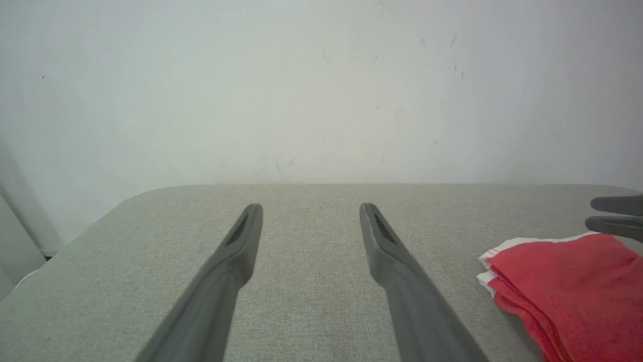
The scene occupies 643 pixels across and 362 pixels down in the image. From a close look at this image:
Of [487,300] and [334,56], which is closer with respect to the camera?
[487,300]

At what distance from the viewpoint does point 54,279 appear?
284 mm

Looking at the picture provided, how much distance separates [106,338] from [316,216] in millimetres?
260

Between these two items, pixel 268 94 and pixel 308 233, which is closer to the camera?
pixel 308 233

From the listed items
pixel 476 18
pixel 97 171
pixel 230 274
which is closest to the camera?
pixel 230 274

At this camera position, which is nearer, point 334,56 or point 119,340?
point 119,340

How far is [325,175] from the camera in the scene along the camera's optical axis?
0.660 meters

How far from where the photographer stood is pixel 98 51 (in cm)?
52.1

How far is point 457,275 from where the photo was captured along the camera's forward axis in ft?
0.838

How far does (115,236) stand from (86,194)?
0.525 metres

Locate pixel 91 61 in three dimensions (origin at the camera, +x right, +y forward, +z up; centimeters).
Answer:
(-51.4, 53.1, 29.6)

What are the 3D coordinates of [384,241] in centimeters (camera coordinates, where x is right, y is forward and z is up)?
(2.2, 8.4, -1.7)

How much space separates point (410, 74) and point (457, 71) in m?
0.105

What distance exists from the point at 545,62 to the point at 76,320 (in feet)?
2.930

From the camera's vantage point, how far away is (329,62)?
0.531 m

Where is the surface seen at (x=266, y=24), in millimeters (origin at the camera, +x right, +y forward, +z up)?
(-108, 500, 346)

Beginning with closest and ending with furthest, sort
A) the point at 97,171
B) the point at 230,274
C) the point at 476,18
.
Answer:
the point at 230,274
the point at 476,18
the point at 97,171

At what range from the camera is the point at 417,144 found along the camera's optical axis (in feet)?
2.013

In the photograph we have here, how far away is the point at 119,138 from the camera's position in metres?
0.618

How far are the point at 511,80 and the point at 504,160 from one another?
0.657ft

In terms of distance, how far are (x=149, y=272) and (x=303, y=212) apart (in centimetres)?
20.5

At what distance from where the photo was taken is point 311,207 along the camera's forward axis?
0.392m

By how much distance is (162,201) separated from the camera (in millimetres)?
439
